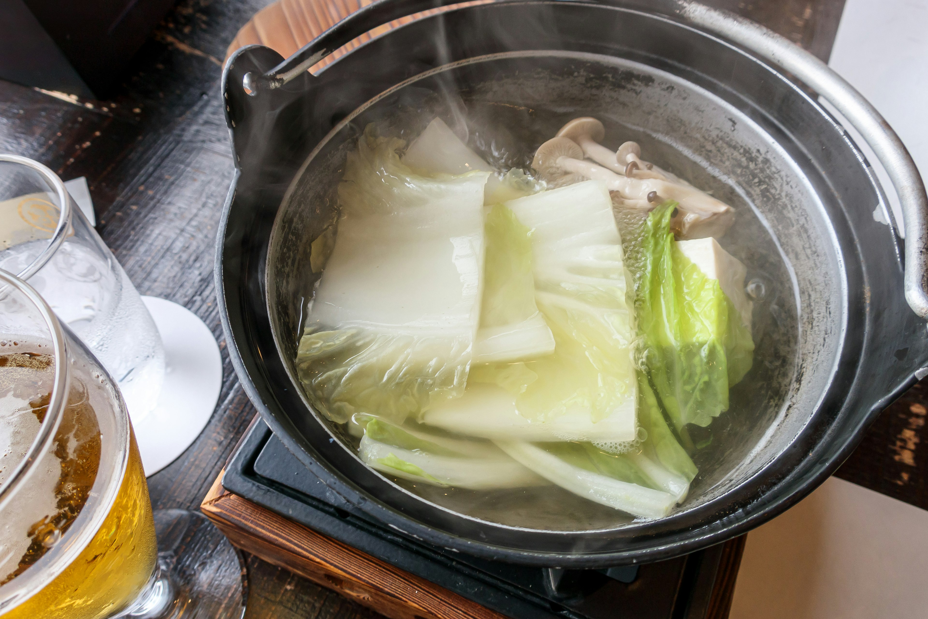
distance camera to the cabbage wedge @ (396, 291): 0.209 metres
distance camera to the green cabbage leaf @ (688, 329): 0.207 metres
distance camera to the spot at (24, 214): 0.218 metres
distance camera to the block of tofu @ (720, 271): 0.212 metres
